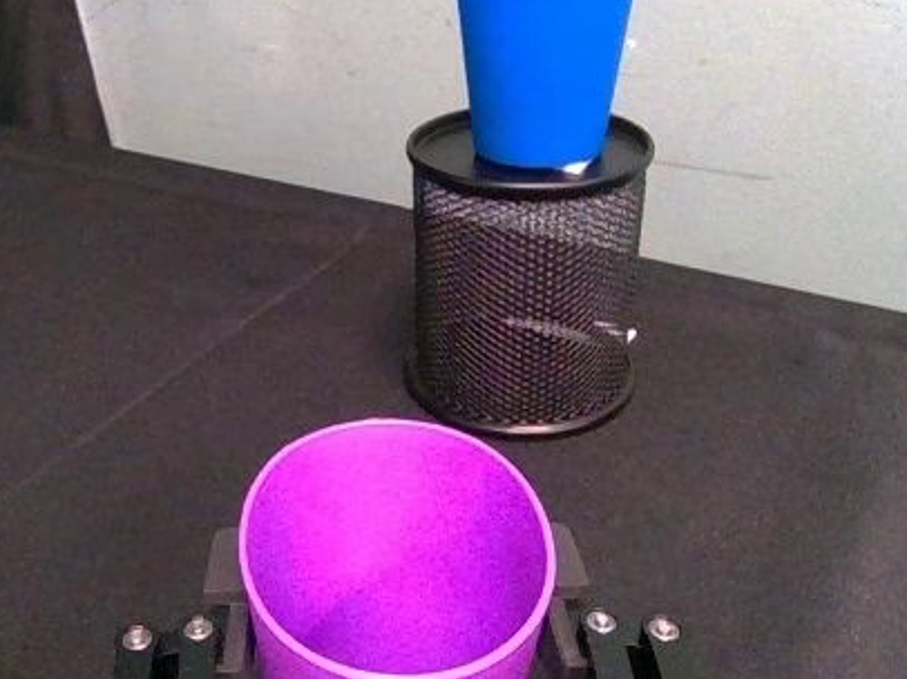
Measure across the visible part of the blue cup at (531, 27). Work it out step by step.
Actual span ≈ 5.0 cm
Edges: (461, 27), (624, 27)
Span in the image = 624 - 461 = 163 px
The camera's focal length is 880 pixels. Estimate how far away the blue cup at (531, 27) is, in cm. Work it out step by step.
Depth = focal length * actual span / span in the image = 880 * 5.0 / 163 = 27.0 cm
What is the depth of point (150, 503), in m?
0.296
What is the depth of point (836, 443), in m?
0.302
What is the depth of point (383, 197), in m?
0.872
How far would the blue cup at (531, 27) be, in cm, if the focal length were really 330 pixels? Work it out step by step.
Depth = focal length * actual span / span in the image = 330 * 5.0 / 163 = 10.1 cm
